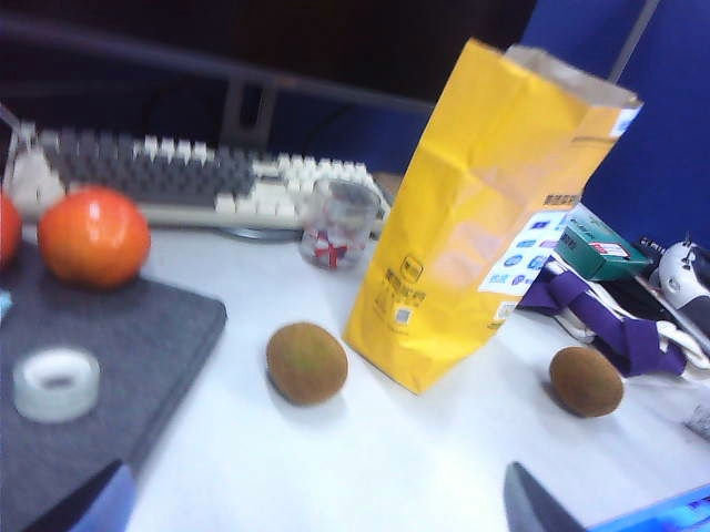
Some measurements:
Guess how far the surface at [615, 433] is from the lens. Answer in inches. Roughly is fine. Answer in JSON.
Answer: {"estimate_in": 19}
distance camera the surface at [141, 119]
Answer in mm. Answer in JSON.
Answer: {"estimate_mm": 649}
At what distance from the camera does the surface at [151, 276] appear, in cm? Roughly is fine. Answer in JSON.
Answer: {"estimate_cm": 49}
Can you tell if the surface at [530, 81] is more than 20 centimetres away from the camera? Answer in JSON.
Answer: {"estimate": true}
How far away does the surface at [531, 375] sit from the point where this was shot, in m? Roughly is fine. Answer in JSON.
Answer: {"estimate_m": 0.53}
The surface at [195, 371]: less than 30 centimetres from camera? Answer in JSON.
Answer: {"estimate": false}
